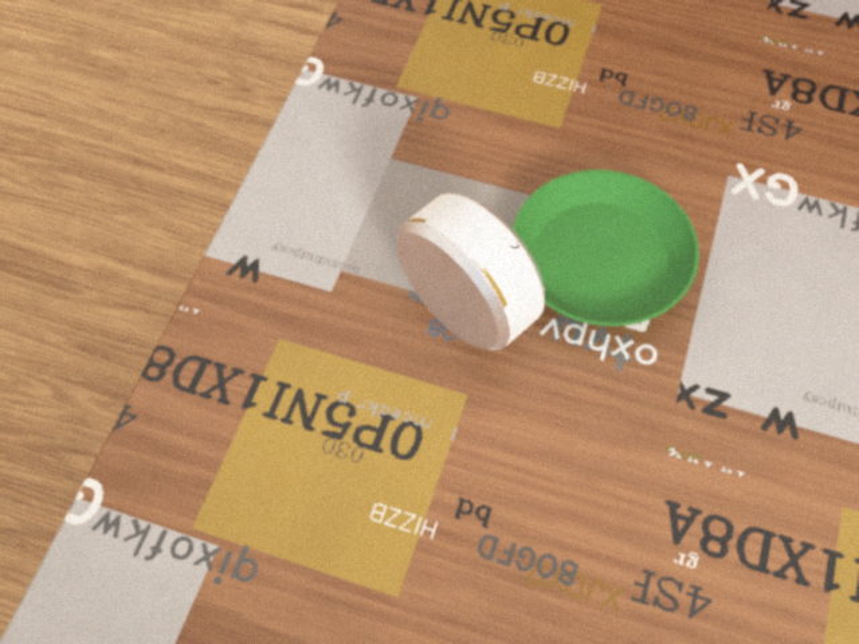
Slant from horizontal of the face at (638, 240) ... 0°
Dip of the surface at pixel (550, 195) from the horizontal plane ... 49°
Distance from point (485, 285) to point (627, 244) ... 5.3 inches
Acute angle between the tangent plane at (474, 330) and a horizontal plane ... 90°
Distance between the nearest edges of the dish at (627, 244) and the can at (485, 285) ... 0.4 inches
